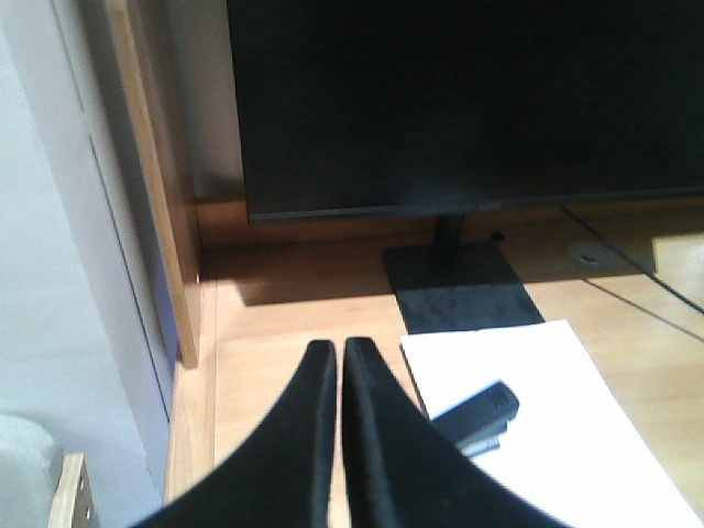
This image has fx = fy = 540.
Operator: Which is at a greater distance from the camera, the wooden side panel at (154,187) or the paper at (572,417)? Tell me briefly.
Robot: The paper is the more distant one.
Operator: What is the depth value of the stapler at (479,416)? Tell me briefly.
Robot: Close to 49.3 cm.
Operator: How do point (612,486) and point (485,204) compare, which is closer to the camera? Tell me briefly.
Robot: Point (612,486) sits closer.
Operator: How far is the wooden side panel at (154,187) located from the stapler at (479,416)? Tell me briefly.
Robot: It's about 35.1 cm.
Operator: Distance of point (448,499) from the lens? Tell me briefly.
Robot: The depth is 6.3 cm.
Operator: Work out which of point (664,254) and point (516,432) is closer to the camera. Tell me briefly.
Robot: Point (516,432) is closest.
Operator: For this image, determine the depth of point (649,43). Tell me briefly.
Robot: 53.3 cm.
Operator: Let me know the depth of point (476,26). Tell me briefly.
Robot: Looks like 49.9 cm.
